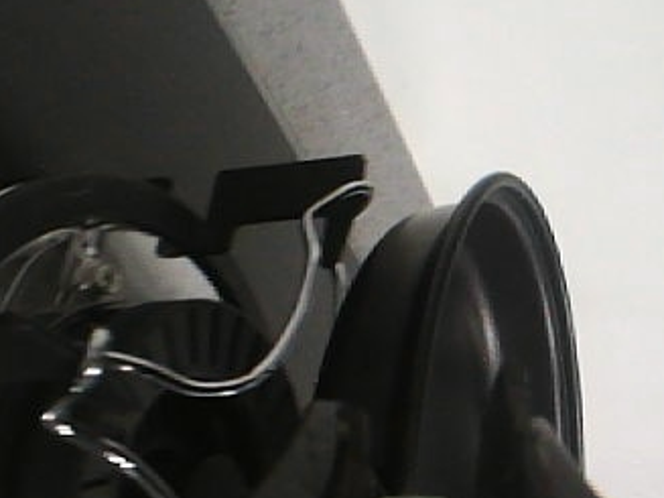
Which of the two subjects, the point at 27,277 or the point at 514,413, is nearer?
the point at 514,413

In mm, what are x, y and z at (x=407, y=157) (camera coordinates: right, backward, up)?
(40, -531, 49)

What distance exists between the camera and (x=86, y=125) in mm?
284

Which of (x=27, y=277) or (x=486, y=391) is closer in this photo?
(x=27, y=277)

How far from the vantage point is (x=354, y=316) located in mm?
179

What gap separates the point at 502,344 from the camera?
26.3cm

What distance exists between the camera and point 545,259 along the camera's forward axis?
26.4cm

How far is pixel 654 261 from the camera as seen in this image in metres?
0.555

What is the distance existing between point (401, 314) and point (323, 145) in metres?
0.268

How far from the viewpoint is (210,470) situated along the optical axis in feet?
0.881

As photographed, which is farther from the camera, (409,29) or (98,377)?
(409,29)

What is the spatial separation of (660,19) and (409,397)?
0.321 m

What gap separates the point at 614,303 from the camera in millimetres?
595

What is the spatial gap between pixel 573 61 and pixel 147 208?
0.251 m

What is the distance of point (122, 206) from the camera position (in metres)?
0.273

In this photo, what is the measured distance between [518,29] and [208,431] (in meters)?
0.262

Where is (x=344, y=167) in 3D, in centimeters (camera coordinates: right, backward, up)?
(0.4, -28.9, 2.4)

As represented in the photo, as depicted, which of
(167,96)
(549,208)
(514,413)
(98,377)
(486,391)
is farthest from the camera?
(549,208)

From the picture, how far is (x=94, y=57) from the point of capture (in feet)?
0.954

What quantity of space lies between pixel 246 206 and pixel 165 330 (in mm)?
66

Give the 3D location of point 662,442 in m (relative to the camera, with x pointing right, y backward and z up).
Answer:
(0.242, -0.711, -0.142)

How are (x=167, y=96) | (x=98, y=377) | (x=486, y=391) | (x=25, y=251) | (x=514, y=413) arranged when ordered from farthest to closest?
1. (x=167, y=96)
2. (x=486, y=391)
3. (x=25, y=251)
4. (x=98, y=377)
5. (x=514, y=413)

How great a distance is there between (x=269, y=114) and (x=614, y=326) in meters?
0.322
